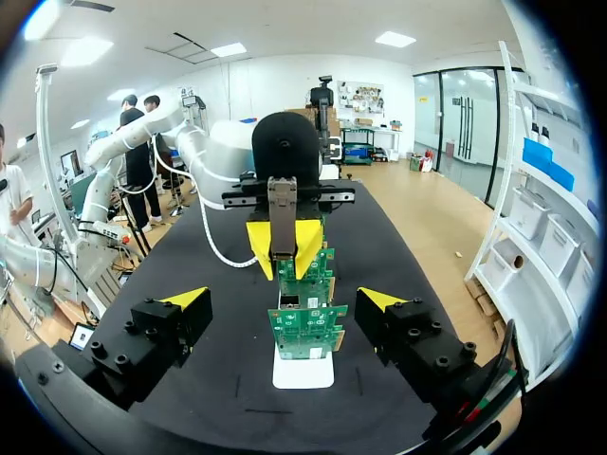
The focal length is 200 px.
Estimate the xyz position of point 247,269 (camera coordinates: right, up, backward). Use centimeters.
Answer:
(-9.2, -10.2, -40.4)

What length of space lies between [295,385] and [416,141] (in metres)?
5.296

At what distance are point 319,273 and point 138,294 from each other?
0.402 m

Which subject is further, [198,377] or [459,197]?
[459,197]

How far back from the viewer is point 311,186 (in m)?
0.194

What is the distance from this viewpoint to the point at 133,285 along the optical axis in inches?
13.92

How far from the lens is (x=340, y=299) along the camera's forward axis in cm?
32.1

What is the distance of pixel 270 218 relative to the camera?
10.5 centimetres

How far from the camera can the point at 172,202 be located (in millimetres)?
2868

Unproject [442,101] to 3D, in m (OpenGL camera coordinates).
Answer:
(3.140, 2.479, -2.692)

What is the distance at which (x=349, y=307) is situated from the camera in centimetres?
30.1

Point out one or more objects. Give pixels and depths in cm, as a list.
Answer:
- green port boards (305, 318): 15.2 cm
- module (282, 216): 10.4 cm

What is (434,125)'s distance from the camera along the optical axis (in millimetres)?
3175

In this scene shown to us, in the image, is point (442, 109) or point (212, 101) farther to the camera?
point (212, 101)

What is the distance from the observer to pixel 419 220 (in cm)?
187.1

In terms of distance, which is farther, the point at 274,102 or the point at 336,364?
the point at 274,102

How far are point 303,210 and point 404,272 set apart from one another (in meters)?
0.311

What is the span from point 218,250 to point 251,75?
4.395m
